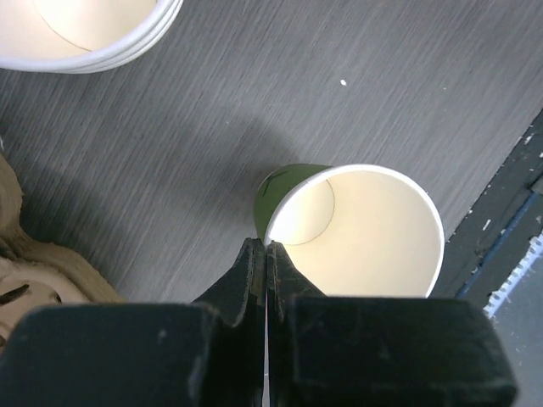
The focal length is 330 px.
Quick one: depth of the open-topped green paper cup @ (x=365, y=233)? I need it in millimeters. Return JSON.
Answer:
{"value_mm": 204}
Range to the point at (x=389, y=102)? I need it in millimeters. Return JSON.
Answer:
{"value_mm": 275}
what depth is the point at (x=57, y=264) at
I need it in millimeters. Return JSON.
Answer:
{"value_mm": 186}
